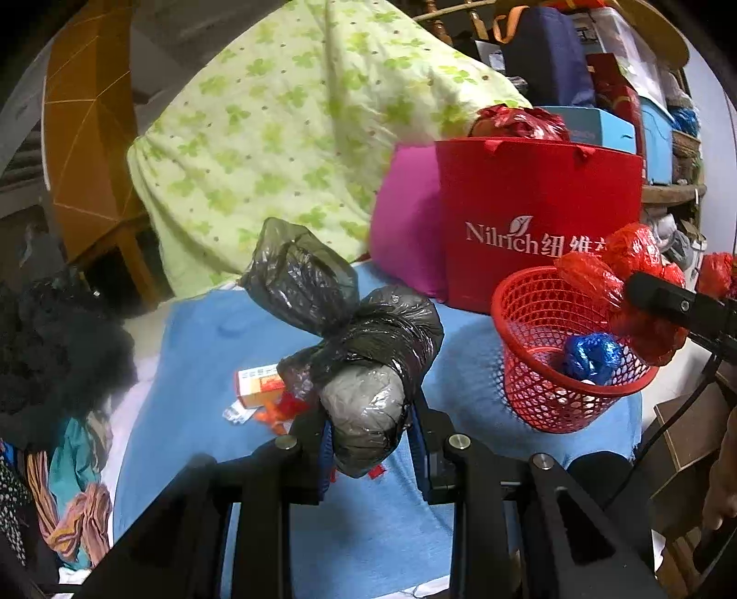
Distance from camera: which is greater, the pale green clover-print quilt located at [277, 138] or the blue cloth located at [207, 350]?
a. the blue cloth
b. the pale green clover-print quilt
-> b.
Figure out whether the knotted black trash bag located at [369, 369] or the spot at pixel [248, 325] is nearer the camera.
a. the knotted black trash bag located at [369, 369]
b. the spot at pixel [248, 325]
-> a.
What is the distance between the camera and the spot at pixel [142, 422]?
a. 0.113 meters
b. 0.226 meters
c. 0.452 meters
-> c.
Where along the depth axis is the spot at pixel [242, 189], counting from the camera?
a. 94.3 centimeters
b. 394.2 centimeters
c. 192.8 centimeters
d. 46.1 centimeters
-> a.
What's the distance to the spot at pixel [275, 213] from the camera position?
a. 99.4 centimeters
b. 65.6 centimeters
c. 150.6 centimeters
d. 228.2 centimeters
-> a.
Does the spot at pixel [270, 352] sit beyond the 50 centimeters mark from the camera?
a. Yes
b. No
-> a.
